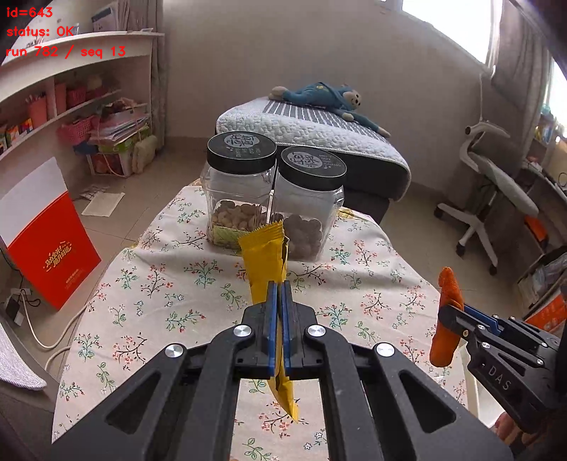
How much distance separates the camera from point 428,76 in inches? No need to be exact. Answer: around 29 inches
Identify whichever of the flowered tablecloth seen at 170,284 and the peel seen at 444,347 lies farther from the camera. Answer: the flowered tablecloth
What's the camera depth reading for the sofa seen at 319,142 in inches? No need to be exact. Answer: around 20 inches
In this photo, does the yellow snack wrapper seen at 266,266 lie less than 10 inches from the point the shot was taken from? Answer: yes
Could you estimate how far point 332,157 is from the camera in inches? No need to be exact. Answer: around 12 inches
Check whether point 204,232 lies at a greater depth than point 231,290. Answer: yes
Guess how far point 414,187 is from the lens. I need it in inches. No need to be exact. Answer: around 47 inches
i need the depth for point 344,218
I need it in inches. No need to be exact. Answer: around 17 inches
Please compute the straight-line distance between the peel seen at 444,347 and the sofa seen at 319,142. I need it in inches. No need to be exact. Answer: around 20 inches
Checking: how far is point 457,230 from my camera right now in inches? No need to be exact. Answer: around 41 inches
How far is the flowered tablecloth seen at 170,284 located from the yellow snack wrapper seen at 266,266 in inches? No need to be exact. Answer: around 8 inches
